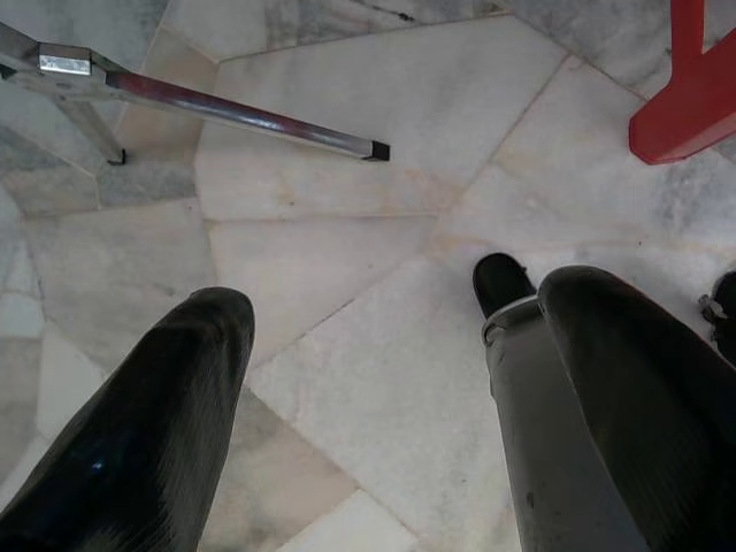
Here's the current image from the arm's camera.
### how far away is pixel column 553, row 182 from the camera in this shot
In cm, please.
61.8

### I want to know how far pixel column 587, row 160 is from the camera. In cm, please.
61.2

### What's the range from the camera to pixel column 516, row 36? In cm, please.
61.8

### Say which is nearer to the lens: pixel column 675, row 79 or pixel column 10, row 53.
pixel column 10, row 53

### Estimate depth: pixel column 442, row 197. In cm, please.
64.0

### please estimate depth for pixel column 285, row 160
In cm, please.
67.3

